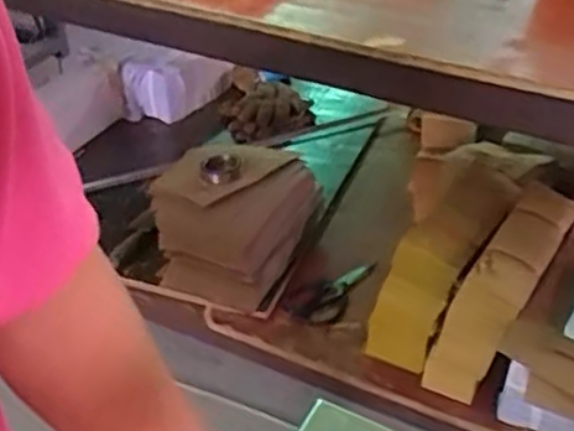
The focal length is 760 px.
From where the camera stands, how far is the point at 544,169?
1207 millimetres

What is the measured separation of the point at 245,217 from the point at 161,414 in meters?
0.815

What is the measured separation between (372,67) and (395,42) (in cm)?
3.5

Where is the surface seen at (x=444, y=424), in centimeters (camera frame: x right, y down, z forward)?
(22.4, 29.6, 108.8)

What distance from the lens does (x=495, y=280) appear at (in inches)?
38.38

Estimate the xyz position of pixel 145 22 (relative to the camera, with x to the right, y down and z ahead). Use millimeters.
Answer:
(-175, -238, 937)

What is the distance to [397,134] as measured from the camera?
1569mm

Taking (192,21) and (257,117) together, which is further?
(257,117)

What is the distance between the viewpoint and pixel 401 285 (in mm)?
1048

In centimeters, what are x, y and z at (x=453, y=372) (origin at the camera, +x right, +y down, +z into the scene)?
(23.3, 22.0, 107.6)

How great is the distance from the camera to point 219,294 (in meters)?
1.188

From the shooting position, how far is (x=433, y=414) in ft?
3.581

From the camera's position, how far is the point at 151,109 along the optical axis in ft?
5.380

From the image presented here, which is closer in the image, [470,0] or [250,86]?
[470,0]

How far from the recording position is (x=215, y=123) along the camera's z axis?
1.650 metres

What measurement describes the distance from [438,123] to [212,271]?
511mm

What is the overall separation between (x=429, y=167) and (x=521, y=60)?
534 millimetres

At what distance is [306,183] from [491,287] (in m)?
0.419

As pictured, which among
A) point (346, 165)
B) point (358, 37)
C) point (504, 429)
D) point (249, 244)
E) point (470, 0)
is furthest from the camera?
point (346, 165)

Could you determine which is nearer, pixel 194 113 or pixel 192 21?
pixel 192 21

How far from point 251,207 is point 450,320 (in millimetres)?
371

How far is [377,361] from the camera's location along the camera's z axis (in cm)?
112.8

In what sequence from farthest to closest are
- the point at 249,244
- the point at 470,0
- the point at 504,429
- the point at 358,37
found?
the point at 249,244 > the point at 504,429 > the point at 470,0 > the point at 358,37
